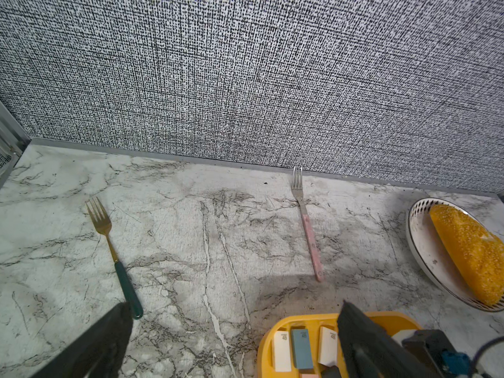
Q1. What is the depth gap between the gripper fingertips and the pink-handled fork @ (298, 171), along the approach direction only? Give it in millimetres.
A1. Roughly 369 mm

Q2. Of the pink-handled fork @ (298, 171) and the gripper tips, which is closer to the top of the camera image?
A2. The pink-handled fork @ (298, 171)

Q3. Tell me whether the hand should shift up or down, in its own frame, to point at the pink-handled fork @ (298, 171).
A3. Down

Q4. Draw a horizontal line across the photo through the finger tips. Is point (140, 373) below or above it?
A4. Below

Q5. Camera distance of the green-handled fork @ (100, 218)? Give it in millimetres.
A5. Roughly 345 mm

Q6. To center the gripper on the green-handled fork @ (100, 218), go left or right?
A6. Left

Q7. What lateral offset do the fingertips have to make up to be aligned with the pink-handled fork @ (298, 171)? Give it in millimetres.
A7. 148 mm right

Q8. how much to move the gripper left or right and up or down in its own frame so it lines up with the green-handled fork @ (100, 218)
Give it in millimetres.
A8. 211 mm left / 103 mm down

